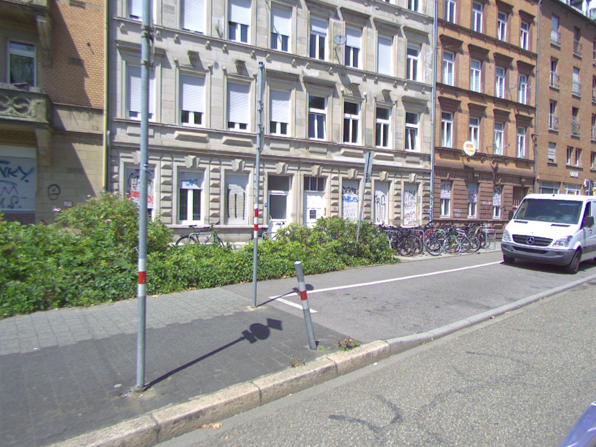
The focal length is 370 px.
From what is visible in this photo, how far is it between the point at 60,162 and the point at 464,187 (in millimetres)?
19361

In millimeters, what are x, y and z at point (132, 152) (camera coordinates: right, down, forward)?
(-6060, -2497, 13712)

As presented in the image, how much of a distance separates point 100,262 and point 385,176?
1450 cm

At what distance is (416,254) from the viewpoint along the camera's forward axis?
13.0 meters

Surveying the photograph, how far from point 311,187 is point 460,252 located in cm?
686

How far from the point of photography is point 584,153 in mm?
26530

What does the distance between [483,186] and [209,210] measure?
51.5 ft

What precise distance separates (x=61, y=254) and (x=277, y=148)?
10772 millimetres

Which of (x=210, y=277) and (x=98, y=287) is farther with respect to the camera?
(x=210, y=277)

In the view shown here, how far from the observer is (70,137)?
12.9 meters

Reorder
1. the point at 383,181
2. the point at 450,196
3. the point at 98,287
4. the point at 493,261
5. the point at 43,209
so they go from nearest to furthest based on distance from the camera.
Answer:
the point at 98,287 < the point at 493,261 < the point at 43,209 < the point at 383,181 < the point at 450,196

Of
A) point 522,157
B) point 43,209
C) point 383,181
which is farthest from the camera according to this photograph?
point 522,157

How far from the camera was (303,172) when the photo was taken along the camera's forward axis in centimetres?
1653

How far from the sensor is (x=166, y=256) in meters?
7.31

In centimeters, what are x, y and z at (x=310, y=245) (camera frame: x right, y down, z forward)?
(35, 59, 1037)

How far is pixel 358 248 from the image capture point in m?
11.0

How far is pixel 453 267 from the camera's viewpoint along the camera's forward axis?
34.2ft

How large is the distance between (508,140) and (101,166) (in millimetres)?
21880

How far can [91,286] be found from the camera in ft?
19.8

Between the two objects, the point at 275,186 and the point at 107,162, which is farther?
the point at 275,186

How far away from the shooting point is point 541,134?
23.7 meters

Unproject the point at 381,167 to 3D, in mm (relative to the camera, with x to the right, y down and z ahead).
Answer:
(4114, -2667, 18208)
